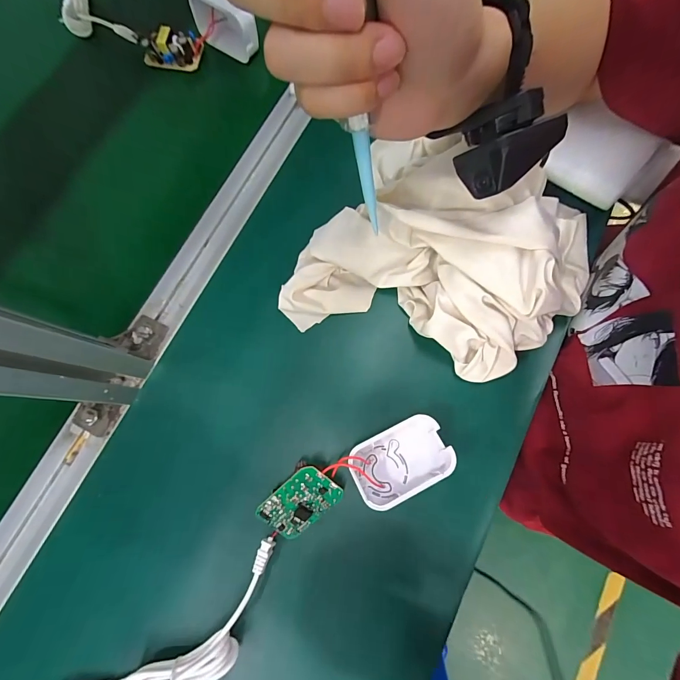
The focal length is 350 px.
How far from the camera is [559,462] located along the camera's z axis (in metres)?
0.33

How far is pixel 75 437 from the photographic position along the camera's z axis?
0.29m

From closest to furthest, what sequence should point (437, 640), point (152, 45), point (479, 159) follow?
1. point (479, 159)
2. point (437, 640)
3. point (152, 45)

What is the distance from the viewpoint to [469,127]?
19.7 cm

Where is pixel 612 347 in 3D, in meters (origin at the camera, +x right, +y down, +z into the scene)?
(0.221, 0.006, 0.282)

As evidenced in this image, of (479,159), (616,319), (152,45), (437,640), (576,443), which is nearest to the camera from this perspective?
(479,159)

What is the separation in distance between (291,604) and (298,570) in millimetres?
23

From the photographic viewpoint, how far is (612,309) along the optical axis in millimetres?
270

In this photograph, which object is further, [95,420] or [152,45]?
[152,45]

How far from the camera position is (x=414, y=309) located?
29.2 centimetres

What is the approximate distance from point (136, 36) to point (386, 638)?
24.02 inches

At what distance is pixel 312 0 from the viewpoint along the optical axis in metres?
0.12

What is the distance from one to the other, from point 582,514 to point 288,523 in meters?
0.26

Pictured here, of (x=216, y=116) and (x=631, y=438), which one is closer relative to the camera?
(x=631, y=438)

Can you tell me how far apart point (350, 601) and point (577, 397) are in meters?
0.25

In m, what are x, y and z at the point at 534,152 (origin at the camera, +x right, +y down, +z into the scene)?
(0.111, -0.107, 0.198)

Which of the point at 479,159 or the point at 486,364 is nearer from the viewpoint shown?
the point at 479,159

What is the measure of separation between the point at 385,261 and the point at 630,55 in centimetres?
21.5

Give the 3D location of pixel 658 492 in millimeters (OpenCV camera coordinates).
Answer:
(218, 104, 239)

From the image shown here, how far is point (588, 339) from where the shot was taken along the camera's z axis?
0.962ft

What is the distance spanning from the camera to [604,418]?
0.951ft

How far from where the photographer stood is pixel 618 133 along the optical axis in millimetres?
292

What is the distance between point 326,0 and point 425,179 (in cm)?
16.1
